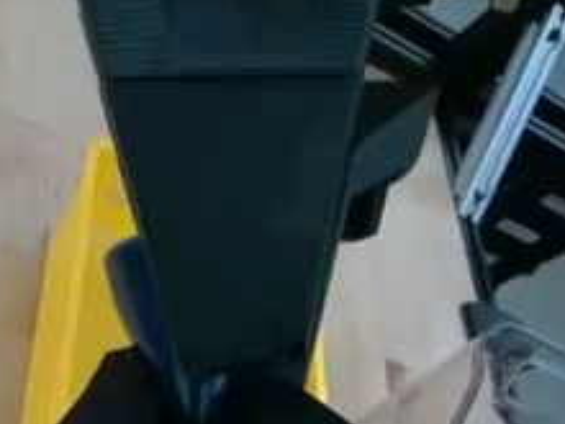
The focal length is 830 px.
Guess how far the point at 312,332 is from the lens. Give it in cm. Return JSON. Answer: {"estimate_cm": 9.8}
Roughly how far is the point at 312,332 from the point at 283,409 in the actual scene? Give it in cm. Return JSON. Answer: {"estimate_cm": 1.2}
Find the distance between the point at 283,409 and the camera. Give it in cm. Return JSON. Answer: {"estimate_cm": 8.9}
